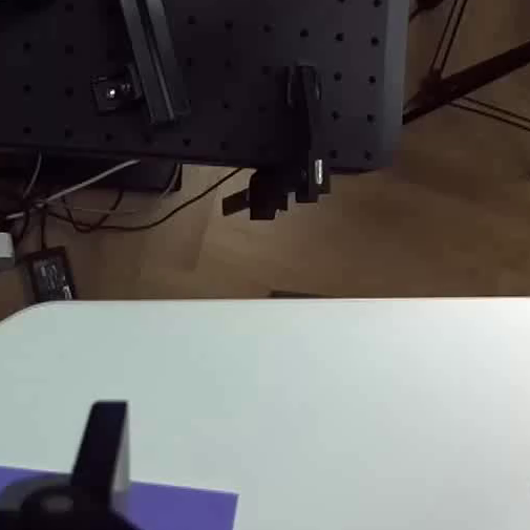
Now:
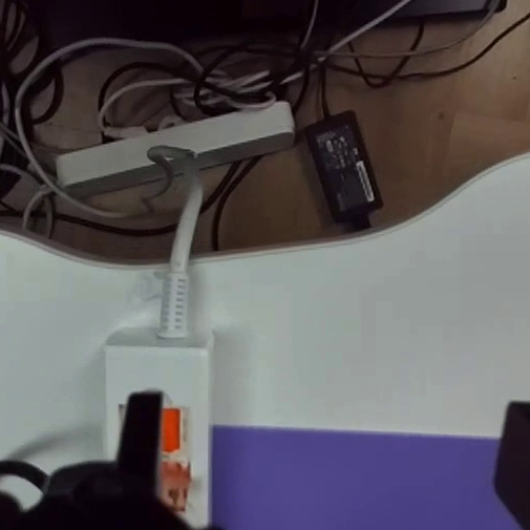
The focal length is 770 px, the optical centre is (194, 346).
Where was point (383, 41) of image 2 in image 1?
[91, 199]
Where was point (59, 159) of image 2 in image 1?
out of view
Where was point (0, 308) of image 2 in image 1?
out of view
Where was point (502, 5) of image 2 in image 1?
[177, 187]
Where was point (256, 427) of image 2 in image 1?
out of view
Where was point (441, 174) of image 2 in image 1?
hidden
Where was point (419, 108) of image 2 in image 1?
[116, 252]
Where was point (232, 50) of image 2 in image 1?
out of view
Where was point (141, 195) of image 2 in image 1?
out of view
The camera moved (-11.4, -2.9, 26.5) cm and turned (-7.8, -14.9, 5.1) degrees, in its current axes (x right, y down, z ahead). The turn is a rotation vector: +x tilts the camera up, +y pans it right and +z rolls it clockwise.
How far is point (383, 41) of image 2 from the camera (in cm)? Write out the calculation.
In image 1: (91, 199)
Lens distortion: small
Without the rotation = (91, 199) rotated by (7.8, 14.9, -5.1) degrees = (274, 88)
Shift in x = 274 - 383 = -109 px
Pixels from centre = 274 - 194 = 80 px
Depth = (focal length * move right - pixels from centre * move ahead) / shift = (770 * (-11.4) - 80 * 26.5) / (-109) = (-8778 - 2120) / (-109) = -10898 / (-109) = 100.0 cm
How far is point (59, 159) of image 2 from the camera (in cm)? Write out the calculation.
In image 1: out of view, so can't triangulate
Depth ≈ 101.7 cm
